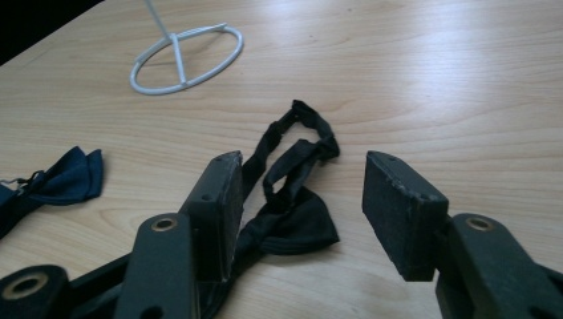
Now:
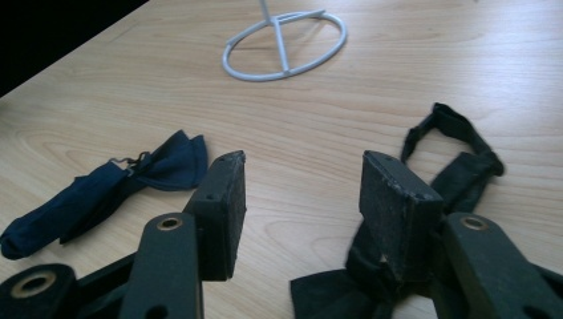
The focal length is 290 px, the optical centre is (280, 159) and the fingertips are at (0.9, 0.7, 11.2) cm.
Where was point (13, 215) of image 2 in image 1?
out of view
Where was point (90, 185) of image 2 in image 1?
out of view
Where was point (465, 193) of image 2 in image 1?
[298, 173]
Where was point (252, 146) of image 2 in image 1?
[146, 155]
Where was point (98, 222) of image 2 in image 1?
out of view
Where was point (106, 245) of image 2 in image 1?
out of view
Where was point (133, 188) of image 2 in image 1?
[27, 206]
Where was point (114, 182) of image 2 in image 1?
[2, 203]
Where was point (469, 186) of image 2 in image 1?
[299, 166]
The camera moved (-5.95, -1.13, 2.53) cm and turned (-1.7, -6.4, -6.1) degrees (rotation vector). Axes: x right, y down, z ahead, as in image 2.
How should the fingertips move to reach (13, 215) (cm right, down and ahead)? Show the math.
Same point in image 1: out of view, so can't triangulate
Depth ≈ 23.4 cm
Right of the camera ≈ -21.8 cm
Down from the camera ≈ 4.6 cm
Offset = (right, down, depth) − fingertips = (-21.8, 4.6, 23.4) − (0.9, 0.7, 11.2) = (-22.7, 3.9, 12.2) cm
Between the fingers? no
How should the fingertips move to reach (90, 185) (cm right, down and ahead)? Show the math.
Same point in image 1: out of view, so can't triangulate
Depth ≈ 18.9 cm
Right of the camera = (x − centre x) × depth ÷ focal length = (90 − 280) × 18.9 ÷ 290 = -12.4 cm
Down from the camera = (y − centre y) × depth ÷ focal length = (185 − 159) × 18.9 ÷ 290 = 1.7 cm
Offset = (right, down, depth) − fingertips = (-12.4, 1.7, 18.9) − (0.9, 0.7, 11.2) = (-13.3, 1.0, 7.7) cm
Between the fingers? no
